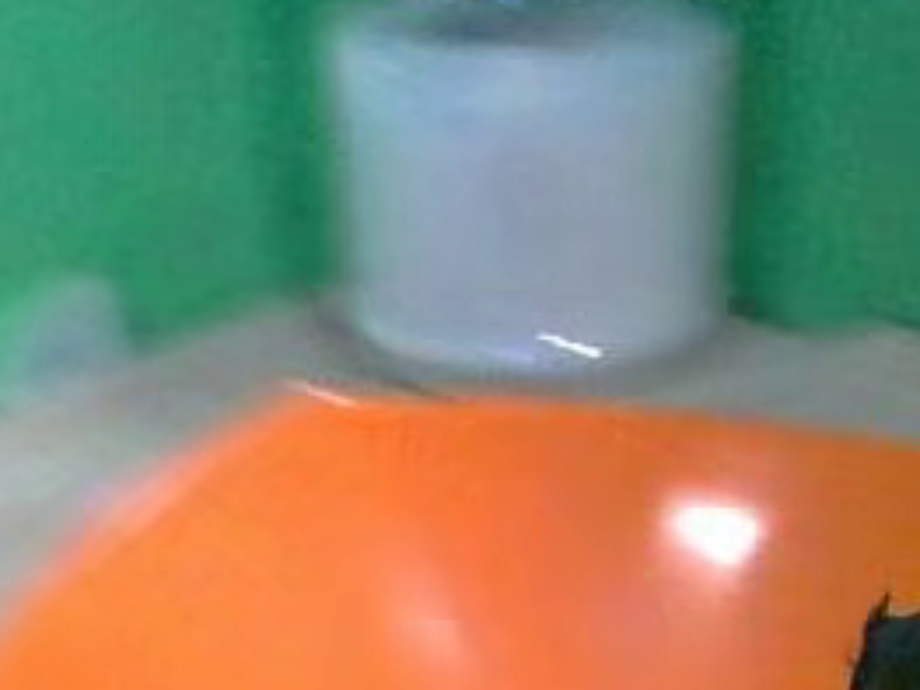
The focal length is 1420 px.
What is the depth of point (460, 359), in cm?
39.4
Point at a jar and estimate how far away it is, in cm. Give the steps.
Pixel: (529, 64)
Opposite edges: (328, 74), (733, 50)
Apparent size = sqrt((733 - 328)**2 + (74 - 50)**2) = 406 px
Physical size ~ 10.7 cm
Distance = focal length * physical size / apparent size = 1420 * 10.7 / 406 = 37.4 cm
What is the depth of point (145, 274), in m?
0.429
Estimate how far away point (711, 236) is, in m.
0.399
